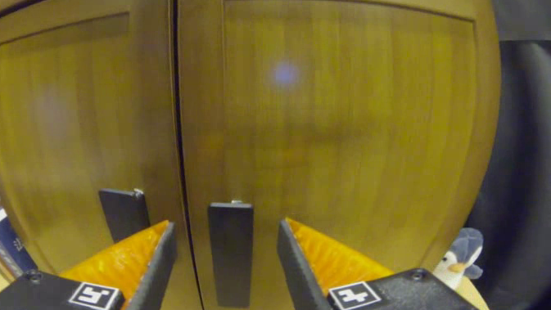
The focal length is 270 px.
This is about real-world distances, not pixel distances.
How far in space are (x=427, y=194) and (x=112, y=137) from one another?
271 millimetres

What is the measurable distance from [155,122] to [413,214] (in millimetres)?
236

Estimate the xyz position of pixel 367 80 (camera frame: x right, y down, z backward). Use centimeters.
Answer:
(6.5, -5.5, -16.7)

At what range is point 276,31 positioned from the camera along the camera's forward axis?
15.2 cm

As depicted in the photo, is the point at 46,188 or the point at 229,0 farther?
the point at 46,188

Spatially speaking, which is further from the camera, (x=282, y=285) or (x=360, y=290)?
(x=282, y=285)

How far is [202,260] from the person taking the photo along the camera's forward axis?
226 mm

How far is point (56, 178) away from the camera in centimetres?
18.5

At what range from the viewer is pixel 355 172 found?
0.637 feet

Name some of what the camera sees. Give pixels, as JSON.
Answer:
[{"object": "small penguin toy", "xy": [457, 259]}]

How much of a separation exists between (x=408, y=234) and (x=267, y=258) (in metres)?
0.138

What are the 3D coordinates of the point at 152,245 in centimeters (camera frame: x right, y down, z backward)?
(-6.2, 5.7, -12.2)

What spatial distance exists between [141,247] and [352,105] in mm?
164

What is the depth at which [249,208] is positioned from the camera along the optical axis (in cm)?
19.7

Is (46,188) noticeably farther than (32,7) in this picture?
Yes

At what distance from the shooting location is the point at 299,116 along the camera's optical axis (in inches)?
6.89

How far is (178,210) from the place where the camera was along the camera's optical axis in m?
0.201

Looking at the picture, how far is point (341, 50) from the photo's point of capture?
15.8 centimetres
